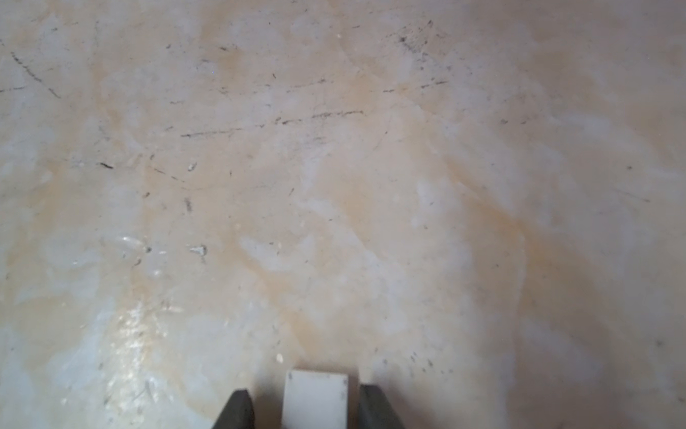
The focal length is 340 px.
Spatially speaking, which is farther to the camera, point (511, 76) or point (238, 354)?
point (511, 76)

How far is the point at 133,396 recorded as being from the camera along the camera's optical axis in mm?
94

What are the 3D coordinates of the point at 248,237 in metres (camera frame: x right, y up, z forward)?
(-0.033, -0.008, 0.115)

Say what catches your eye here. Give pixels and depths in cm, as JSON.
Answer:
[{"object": "white usb cover", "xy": [315, 406], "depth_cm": 9.6}]

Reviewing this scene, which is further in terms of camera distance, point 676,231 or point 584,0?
point 584,0

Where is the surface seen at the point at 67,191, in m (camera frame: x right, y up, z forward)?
(-0.103, 0.008, 0.116)

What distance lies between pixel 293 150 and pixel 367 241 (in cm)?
4.3

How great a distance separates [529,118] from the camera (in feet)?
0.472

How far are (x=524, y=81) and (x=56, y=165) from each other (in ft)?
0.619

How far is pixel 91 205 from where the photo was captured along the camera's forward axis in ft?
0.377

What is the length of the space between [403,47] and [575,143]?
75 millimetres

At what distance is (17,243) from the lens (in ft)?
0.352

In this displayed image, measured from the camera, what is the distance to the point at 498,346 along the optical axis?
0.110 metres

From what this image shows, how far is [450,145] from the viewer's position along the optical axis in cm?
13.6

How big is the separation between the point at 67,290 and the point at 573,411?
159 mm

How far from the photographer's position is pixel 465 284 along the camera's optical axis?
11.6 centimetres

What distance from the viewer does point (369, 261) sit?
11.6 centimetres

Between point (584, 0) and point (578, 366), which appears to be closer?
point (578, 366)
